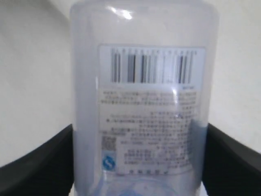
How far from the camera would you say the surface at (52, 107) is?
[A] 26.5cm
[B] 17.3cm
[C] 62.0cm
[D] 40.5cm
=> A
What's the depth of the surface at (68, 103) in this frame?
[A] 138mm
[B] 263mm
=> B
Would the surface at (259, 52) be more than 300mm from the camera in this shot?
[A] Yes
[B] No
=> B
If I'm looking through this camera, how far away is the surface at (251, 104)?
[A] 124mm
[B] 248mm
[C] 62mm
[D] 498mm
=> B
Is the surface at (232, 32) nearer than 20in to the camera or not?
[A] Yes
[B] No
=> A
